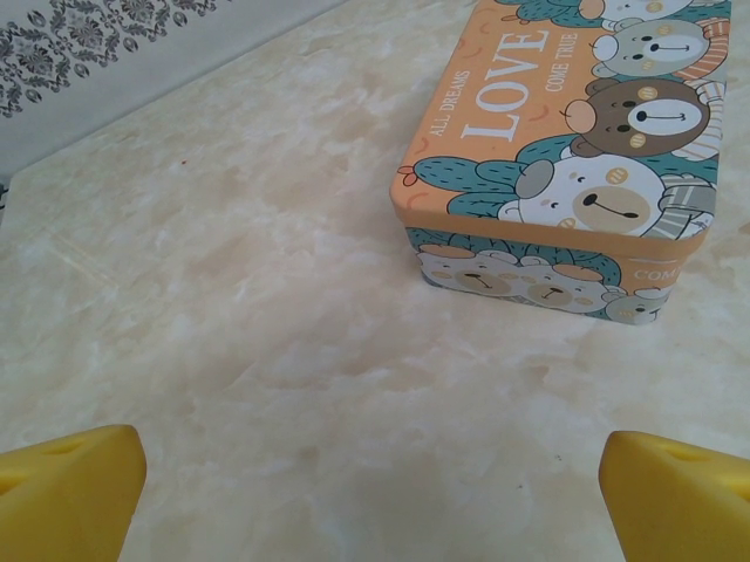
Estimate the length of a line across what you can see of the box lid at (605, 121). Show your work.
Actual span ≈ 12.7 cm
Opposite edges: (429, 106), (721, 132)
Span in the image = √((721 − 429)² + (132 − 106)²) = 293 px
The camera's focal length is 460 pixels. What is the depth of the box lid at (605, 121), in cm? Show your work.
Depth = focal length × actual span / span in the image = 460 × 12.7 / 293 = 19.9 cm
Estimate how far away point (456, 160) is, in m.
0.215
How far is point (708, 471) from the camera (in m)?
0.073
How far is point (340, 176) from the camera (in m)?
0.343
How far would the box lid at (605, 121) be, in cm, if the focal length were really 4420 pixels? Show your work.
Depth = focal length × actual span / span in the image = 4420 × 12.7 / 293 = 191.6 cm
